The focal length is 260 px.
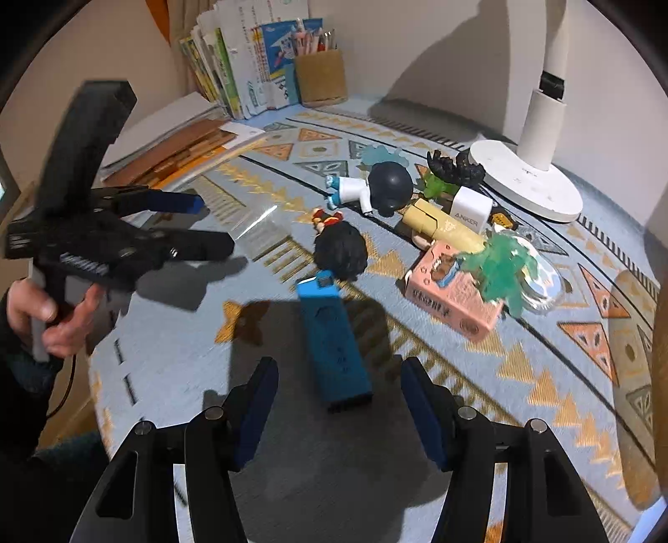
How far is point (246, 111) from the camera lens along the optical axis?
0.407 m

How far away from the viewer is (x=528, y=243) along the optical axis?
0.502 ft

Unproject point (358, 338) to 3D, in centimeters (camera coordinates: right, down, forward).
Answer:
(1.2, 2.4, 14.4)

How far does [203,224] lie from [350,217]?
144 millimetres

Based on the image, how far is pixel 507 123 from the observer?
0.257 m

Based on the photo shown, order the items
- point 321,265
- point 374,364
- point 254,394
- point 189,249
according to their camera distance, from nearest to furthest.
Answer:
1. point 254,394
2. point 189,249
3. point 374,364
4. point 321,265

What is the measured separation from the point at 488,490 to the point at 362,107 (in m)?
0.523

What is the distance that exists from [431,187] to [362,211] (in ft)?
0.206

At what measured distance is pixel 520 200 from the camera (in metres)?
0.189

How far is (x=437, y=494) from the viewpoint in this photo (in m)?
0.092

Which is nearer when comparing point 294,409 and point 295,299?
point 294,409

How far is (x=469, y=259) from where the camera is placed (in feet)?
0.433

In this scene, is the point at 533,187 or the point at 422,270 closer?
the point at 422,270

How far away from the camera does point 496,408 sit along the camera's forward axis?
0.366ft

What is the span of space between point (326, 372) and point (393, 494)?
0.072 m

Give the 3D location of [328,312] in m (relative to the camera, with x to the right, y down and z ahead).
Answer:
(-0.004, 0.009, 0.142)

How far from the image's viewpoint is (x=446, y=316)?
13.8 cm

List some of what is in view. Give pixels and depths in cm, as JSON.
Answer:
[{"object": "white Anker charger", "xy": [470, 209], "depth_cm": 16.6}, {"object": "green plastic plant", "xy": [498, 266], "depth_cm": 12.4}, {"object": "yellow tube", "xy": [442, 226], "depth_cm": 15.5}, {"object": "pen holder", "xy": [321, 77], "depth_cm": 35.0}, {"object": "blue rectangular box", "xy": [334, 339], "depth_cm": 13.3}, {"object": "pink box", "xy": [449, 292], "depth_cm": 13.2}]
